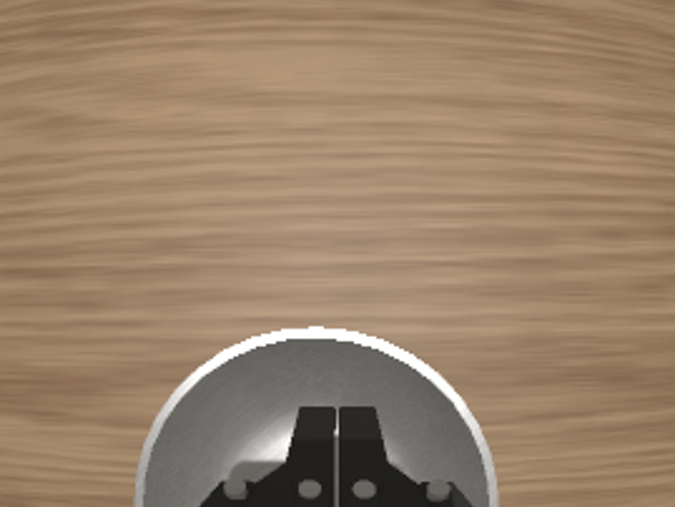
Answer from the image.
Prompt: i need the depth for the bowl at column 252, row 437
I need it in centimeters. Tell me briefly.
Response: 19.6 centimetres, roughly.

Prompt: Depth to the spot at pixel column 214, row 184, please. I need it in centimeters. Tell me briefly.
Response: The camera is 21.9 centimetres from the spot at pixel column 214, row 184.

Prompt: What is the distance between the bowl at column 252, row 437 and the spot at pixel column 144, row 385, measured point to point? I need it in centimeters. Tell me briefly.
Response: ~4.6 centimetres

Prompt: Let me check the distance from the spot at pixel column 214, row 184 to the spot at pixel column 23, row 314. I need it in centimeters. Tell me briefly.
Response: It comes to 9.3 centimetres.

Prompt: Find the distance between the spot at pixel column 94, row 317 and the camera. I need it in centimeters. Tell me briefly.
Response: The depth is 20.9 centimetres.

